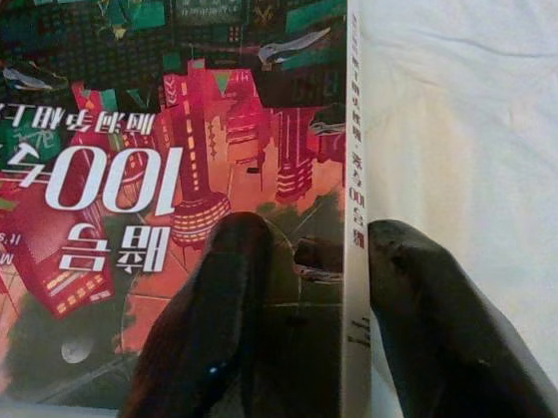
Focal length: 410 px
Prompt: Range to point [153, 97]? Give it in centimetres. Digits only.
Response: 13.5

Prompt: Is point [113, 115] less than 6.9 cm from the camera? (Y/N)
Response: N

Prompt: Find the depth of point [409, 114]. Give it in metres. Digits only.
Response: 0.166

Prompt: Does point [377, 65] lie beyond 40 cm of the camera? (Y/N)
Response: N

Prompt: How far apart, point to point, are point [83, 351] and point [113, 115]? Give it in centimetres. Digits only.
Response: 7.3

